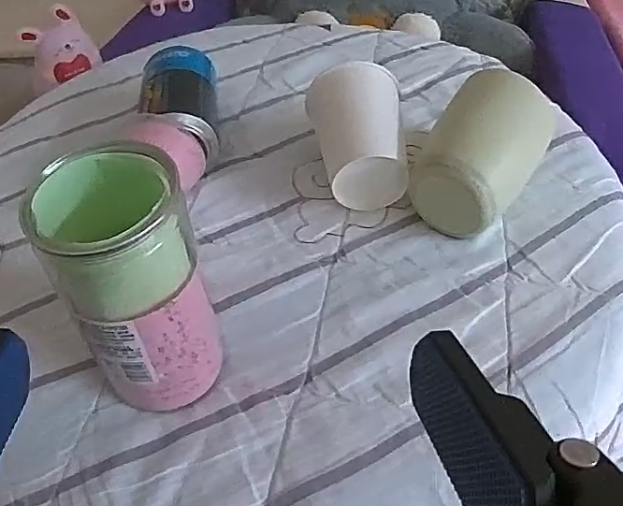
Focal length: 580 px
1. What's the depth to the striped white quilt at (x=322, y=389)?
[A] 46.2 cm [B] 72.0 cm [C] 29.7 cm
[C] 29.7 cm
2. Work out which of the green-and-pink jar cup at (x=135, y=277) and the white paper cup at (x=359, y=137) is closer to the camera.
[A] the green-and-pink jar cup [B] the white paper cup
[A] the green-and-pink jar cup
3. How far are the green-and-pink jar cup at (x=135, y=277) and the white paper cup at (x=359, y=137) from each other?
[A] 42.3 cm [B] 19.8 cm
[B] 19.8 cm
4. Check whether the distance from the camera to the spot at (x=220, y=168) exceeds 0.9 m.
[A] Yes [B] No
[B] No
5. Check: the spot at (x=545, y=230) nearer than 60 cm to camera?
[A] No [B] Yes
[B] Yes
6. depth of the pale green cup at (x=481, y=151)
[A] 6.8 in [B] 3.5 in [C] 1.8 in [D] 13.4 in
[D] 13.4 in
